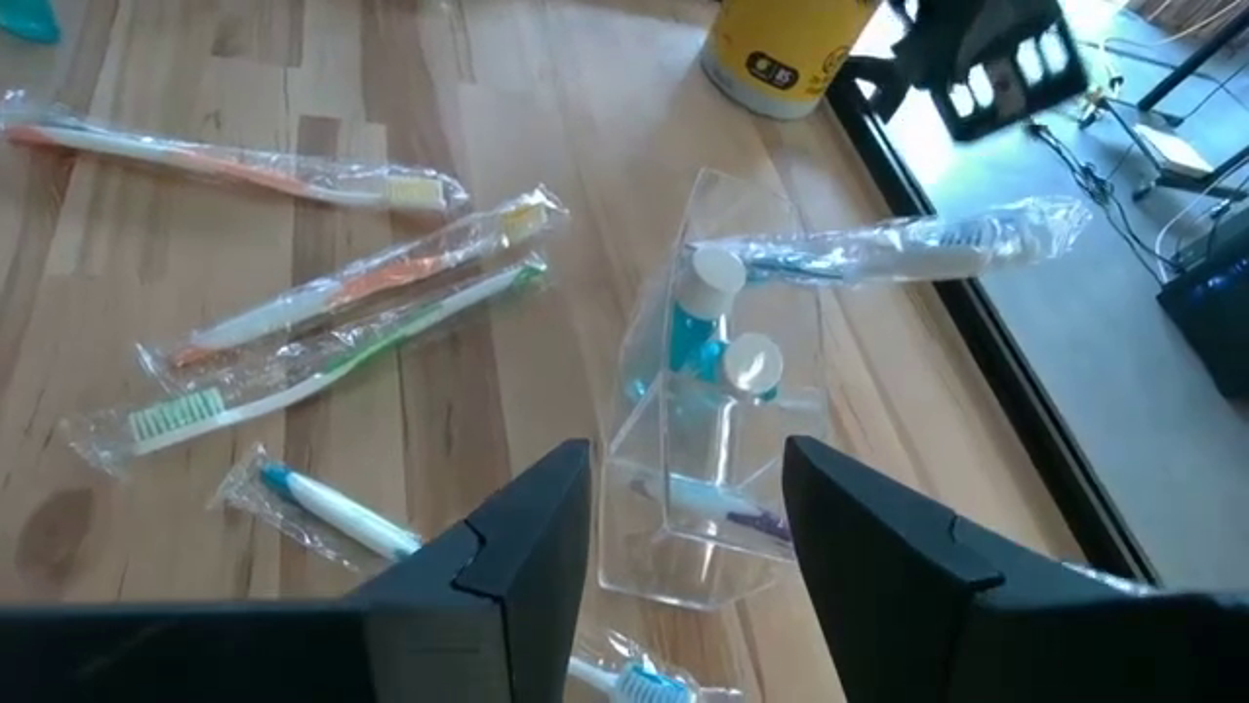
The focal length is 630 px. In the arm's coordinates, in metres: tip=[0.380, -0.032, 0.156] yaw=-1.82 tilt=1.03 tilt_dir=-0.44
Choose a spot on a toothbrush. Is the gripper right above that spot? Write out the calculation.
Toothbrush: at (188, 416)
Going straight down, the gripper lands at: (538, 651)
Offset right in the image ≈ -0.139 m
Offset up in the image ≈ 0.068 m
Image right, in the arm's axes = (cos(yaw), sin(yaw)) = (cos(-1.82), sin(-1.82)) = (-0.247, -0.969)
Image up, in the arm's axes = (-sin(yaw), cos(yaw)) = (0.969, -0.247)
Move = offset right × image right + offset up × image up = -0.139 × (-0.247, -0.969) + 0.068 × (0.969, -0.247) = (0.100, 0.118) m
Goal = tip + move = (0.380, -0.032) + (0.100, 0.118) = (0.480, 0.086) m
Distance to move = √(0.100² + 0.118²) = 0.155 m
Lined up (within 0.02 m)? 0.155 ≥ 0.02, so no
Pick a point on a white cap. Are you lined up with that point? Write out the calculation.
White cap: at (709, 286)
Going straight down, the gripper lands at: (538, 651)
Offset right in the image ≈ 0.036 m
Offset up in the image ≈ 0.105 m
Image right, in the arm's axes = (cos(yaw), sin(yaw)) = (cos(-1.82), sin(-1.82)) = (-0.247, -0.969)
Image up, in the arm's axes = (-sin(yaw), cos(yaw)) = (0.969, -0.247)
Move = offset right × image right + offset up × image up = 0.036 × (-0.247, -0.969) + 0.105 × (0.969, -0.247) = (0.093, -0.061) m
Goal = tip + move = (0.380, -0.032) + (0.093, -0.061) = (0.473, -0.093) m
Distance to move = √(0.093² + (-0.061)²) = 0.111 m
Lined up (within 0.02 m)? 0.111 ≥ 0.02, so no
